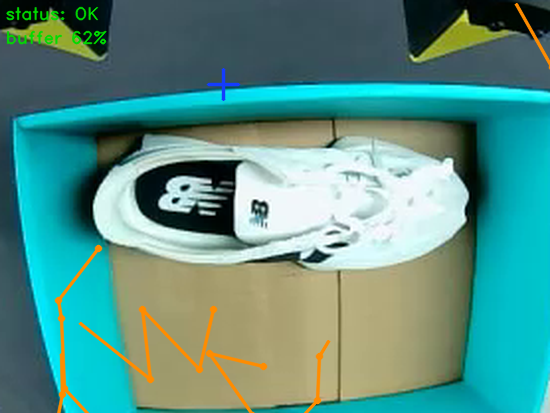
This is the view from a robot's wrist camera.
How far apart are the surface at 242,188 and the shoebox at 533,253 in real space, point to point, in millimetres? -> Approx. 235 mm
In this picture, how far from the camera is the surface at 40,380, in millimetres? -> Approx. 377 mm
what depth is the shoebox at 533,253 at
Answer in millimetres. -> Approx. 287 mm
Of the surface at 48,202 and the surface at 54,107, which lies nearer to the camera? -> The surface at 48,202
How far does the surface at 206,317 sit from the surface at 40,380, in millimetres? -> Approx. 213 mm
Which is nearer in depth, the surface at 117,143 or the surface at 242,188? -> The surface at 242,188
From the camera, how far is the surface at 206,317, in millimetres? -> Approx. 374 mm
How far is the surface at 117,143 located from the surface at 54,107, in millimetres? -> Approx. 77 mm
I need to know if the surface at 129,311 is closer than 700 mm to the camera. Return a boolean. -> True
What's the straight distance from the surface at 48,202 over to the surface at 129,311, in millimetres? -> Approx. 158 mm
